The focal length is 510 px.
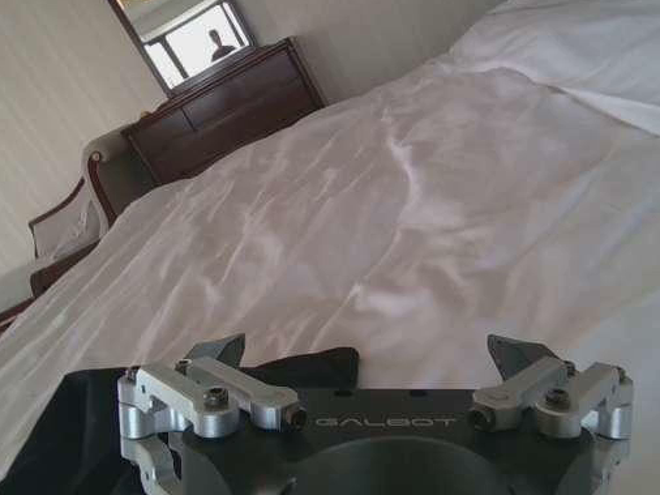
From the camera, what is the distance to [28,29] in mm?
3245

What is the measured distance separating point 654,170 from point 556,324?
0.581ft

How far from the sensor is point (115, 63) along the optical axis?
131.05 inches

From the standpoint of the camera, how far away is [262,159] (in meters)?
1.338

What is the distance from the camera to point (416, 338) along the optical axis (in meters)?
0.389

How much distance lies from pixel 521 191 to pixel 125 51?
3.417 metres

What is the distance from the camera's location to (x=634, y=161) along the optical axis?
0.426 metres

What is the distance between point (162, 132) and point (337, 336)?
289.5cm

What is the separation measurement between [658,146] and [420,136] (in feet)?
1.335

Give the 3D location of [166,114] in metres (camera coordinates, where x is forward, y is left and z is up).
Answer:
(3.012, 0.966, 0.787)

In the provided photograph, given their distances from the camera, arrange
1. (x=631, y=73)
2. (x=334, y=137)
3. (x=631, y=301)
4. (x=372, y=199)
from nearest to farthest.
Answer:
(x=631, y=301) < (x=631, y=73) < (x=372, y=199) < (x=334, y=137)

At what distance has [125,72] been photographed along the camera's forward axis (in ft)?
10.995

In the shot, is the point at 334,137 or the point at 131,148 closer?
the point at 334,137

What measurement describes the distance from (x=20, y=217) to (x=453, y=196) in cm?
398.1

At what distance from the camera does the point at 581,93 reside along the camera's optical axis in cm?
59.3

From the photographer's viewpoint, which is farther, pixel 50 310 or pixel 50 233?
pixel 50 233

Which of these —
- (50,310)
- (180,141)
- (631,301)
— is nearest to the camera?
(631,301)

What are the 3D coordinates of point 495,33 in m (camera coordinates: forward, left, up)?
(1.026, -0.340, 0.442)

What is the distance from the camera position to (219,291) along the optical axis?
652 mm

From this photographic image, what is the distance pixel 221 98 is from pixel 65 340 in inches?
96.18

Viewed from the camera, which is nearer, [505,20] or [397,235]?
[397,235]

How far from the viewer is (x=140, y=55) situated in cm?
329.9

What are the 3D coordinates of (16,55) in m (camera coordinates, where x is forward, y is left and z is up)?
(3.305, 2.039, 1.249)
